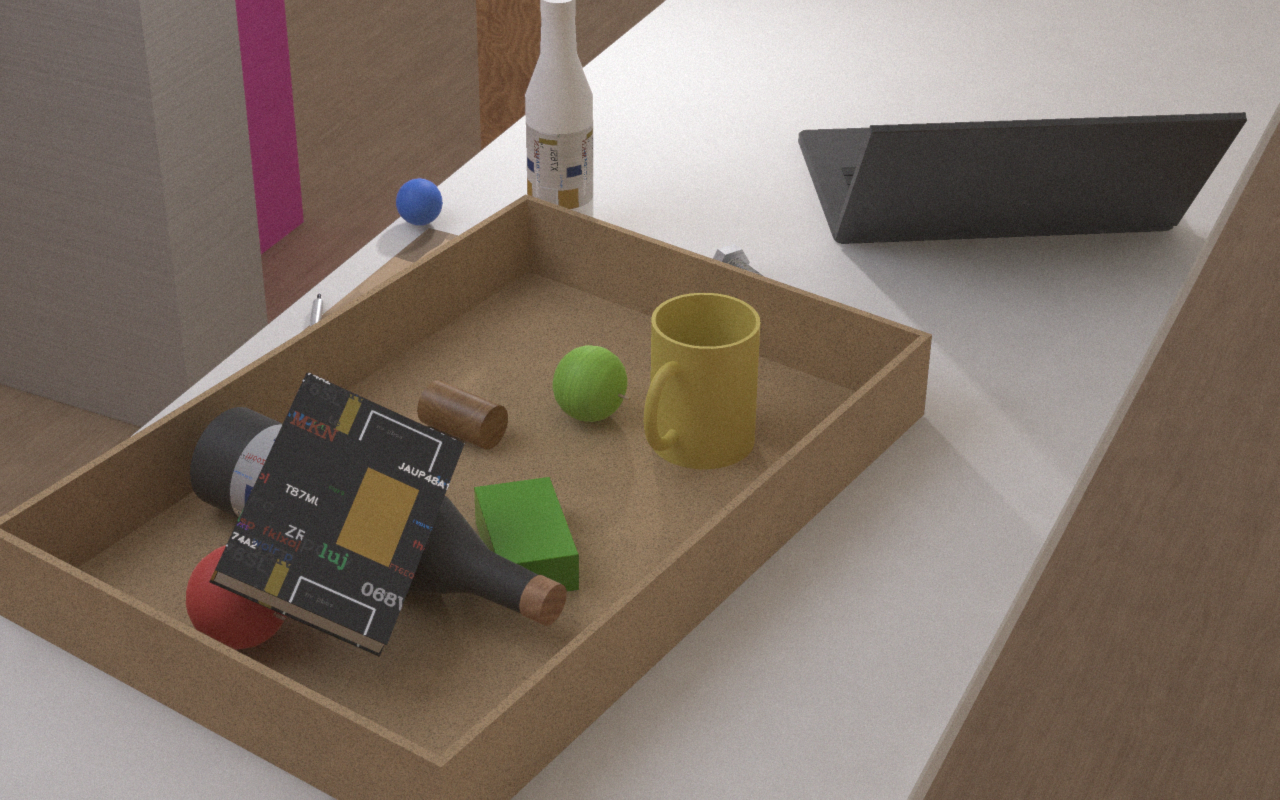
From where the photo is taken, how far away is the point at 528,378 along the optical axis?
1721mm

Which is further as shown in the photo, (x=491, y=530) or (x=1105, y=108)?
(x=1105, y=108)

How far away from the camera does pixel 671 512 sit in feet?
5.144

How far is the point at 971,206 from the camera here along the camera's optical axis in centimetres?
187.7

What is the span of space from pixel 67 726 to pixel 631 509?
1.432 ft

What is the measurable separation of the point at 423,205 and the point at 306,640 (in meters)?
0.586

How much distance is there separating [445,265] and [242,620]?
0.460 metres

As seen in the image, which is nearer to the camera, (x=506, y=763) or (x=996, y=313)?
(x=506, y=763)

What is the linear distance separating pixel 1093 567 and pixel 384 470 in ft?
5.306

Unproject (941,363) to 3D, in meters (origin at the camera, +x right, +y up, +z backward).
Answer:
(0.251, 0.030, -1.754)

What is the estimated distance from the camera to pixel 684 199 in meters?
1.995

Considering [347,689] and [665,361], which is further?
[665,361]

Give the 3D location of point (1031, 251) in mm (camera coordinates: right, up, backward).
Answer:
(356, 135, -1916)

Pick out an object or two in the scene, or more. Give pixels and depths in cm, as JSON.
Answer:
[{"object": "cylinder", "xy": [462, 414], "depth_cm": 162.2}, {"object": "book", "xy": [339, 515], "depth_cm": 139.6}]

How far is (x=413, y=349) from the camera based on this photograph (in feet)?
5.763

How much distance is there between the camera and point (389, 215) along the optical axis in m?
3.649

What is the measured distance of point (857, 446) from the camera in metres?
1.595

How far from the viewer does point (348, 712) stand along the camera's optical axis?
1.272 meters
